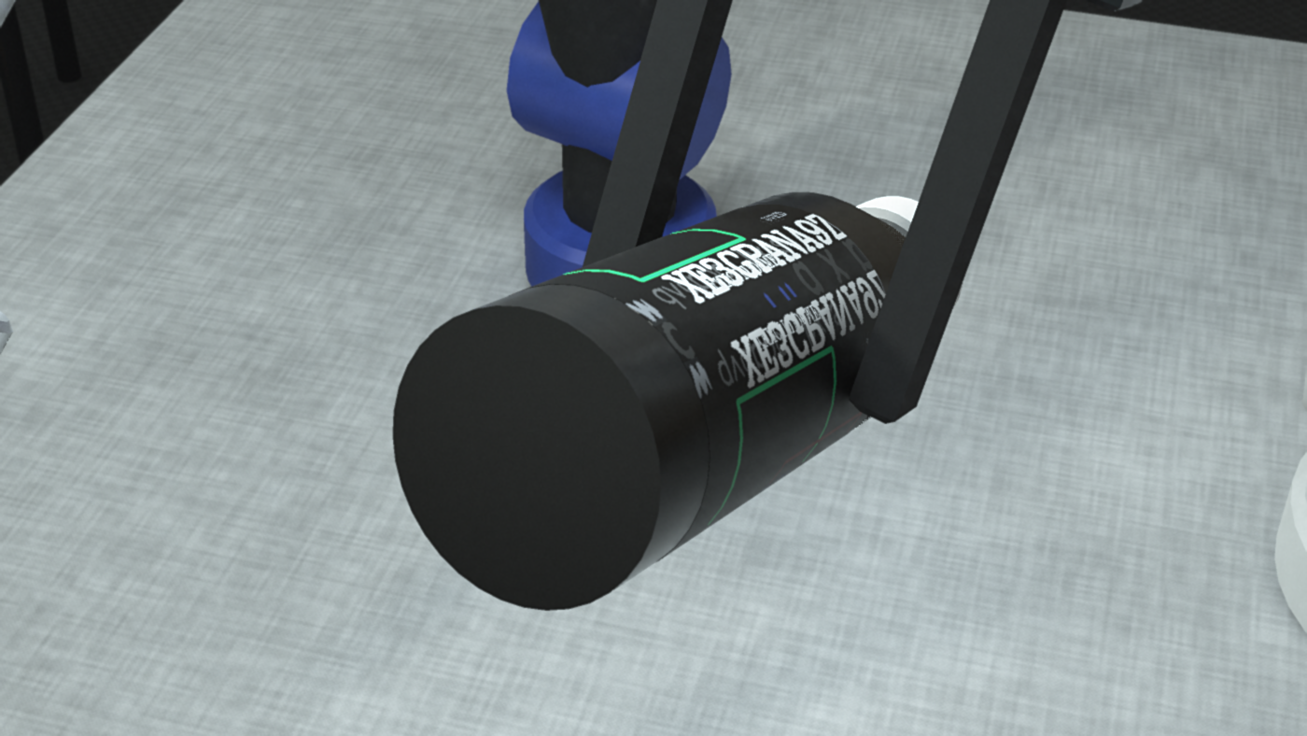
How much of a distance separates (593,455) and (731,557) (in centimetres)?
42.6

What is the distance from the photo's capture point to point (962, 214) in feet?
1.03

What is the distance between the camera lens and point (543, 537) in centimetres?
28.6

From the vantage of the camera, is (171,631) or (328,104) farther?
(328,104)

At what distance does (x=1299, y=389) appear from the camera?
0.78 metres

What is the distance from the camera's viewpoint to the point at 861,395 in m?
0.33

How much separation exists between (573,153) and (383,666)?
23.2 centimetres

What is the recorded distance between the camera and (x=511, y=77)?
766 millimetres

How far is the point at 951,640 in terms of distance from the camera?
66.9 centimetres

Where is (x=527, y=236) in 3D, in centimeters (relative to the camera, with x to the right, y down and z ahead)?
(-5.3, -5.5, 80.8)

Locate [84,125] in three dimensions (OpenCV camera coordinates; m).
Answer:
(-0.271, -0.115, 0.924)

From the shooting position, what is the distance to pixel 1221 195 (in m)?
0.89

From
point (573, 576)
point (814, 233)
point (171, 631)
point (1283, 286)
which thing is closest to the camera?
point (573, 576)

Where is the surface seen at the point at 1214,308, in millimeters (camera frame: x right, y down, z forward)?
(236, -25, 819)

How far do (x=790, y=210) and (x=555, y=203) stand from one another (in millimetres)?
472

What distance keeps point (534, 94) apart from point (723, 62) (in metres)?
0.08

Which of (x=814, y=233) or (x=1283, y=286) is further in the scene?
(x=1283, y=286)

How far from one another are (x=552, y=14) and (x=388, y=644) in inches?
9.49

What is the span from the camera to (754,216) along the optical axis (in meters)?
0.34

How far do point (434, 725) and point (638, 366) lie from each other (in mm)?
385

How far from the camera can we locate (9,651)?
660 millimetres

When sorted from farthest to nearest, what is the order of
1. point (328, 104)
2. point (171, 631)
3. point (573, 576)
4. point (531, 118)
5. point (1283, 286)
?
point (328, 104)
point (1283, 286)
point (531, 118)
point (171, 631)
point (573, 576)
